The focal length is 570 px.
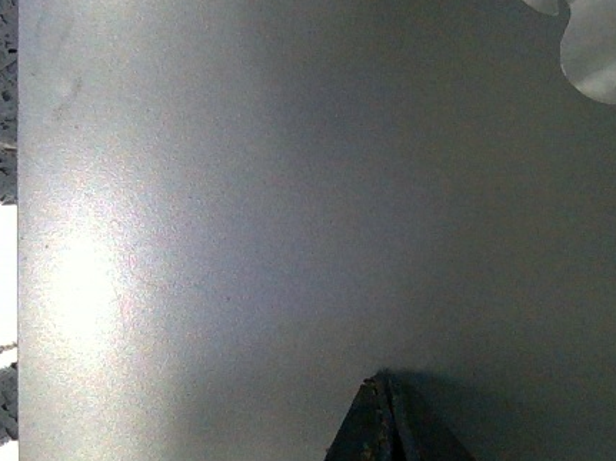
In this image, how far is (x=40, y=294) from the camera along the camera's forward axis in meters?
0.10

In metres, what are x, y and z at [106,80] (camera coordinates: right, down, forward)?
(-0.036, -0.026, 0.103)

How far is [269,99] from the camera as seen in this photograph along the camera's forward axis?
0.334ft

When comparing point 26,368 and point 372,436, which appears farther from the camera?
point 26,368

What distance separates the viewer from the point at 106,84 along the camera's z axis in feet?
0.34

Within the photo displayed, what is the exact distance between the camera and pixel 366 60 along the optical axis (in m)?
0.10

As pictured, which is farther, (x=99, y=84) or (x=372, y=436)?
(x=99, y=84)

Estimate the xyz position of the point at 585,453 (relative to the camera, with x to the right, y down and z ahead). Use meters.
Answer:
(0.051, 0.041, 0.099)

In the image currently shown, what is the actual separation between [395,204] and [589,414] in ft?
0.17

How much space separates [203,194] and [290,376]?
0.04 m

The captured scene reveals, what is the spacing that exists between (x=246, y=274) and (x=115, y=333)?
0.087ft

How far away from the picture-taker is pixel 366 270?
0.10 m

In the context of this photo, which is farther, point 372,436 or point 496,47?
point 496,47

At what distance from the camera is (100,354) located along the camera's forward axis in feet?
0.34

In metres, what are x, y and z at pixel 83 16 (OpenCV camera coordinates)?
(-0.040, -0.038, 0.104)

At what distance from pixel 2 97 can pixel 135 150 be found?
0.03m

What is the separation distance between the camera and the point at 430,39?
3.95 inches

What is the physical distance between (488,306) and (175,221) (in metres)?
0.06

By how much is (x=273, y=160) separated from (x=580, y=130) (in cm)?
5.4

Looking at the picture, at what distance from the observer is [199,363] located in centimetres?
10.3

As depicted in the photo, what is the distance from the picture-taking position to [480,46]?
10.0 cm
